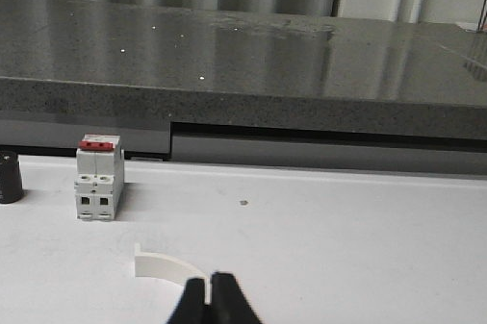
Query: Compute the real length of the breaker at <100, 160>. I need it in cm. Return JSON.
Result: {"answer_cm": 8.3}
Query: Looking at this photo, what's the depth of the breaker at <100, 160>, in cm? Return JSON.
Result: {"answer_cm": 45.0}
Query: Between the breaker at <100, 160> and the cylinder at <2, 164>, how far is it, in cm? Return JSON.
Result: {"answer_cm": 9.8}
